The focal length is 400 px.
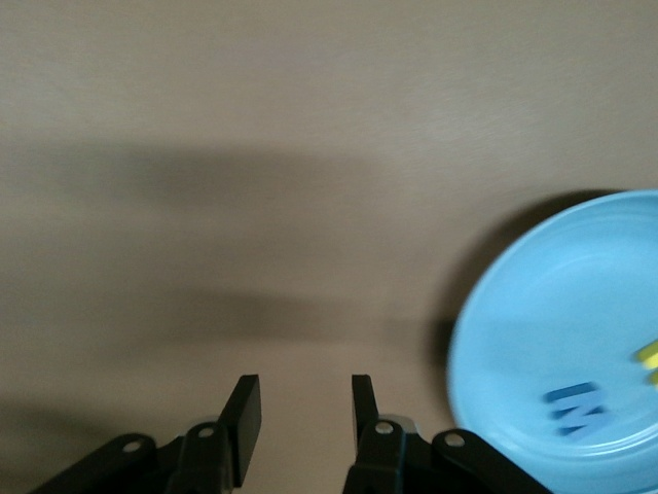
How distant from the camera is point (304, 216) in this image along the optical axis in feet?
0.759

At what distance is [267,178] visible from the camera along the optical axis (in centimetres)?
22.6

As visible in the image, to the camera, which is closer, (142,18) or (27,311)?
(142,18)

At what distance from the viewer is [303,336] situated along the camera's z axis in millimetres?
249

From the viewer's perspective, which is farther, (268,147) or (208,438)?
(268,147)

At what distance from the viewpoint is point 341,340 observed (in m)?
0.250

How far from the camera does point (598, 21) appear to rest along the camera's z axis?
0.679 feet

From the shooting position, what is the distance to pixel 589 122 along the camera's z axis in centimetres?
21.9

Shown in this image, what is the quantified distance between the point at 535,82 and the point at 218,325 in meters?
0.230

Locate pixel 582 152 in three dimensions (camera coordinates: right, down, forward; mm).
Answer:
(142, -54, 223)

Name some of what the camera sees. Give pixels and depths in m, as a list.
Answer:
- blue plate (513, 340): 0.246 m

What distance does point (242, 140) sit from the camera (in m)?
0.221

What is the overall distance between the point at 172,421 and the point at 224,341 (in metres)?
0.071

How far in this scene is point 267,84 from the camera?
8.44 inches

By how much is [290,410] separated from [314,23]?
23.2 cm

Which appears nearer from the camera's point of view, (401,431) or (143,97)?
(401,431)

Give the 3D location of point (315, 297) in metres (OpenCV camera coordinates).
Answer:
(-0.010, 0.030, 0.243)

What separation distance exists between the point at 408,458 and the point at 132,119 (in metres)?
0.214
